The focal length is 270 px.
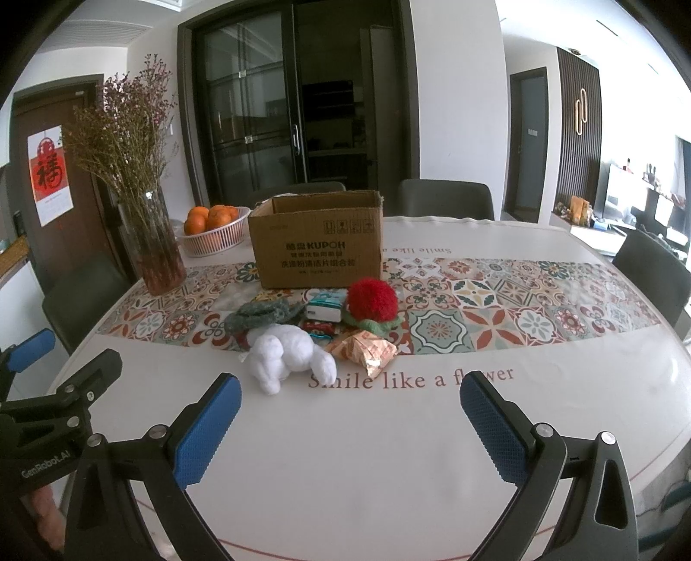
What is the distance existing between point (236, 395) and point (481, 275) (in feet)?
1.731

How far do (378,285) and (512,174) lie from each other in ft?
12.038

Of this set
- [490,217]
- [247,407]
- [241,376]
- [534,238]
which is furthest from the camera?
[490,217]

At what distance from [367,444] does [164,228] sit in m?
0.602

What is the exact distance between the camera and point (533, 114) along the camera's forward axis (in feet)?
6.536

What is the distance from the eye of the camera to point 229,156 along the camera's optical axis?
1549 mm

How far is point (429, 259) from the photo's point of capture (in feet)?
1.889

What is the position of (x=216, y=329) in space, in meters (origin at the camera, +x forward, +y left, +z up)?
(0.419, 0.231, -0.056)

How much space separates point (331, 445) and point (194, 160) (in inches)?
77.32

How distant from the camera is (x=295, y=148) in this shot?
150.1 centimetres

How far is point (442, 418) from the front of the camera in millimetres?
268

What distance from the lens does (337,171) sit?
171.6 cm

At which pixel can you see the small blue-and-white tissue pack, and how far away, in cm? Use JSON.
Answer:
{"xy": [326, 307], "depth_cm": 38.5}

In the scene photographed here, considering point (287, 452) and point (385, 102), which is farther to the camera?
point (385, 102)

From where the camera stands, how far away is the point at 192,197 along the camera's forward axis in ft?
5.268

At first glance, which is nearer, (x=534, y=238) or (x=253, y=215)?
(x=253, y=215)

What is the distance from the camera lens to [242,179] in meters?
1.650

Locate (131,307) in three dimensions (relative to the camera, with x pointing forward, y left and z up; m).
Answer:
(0.494, 0.538, -0.025)
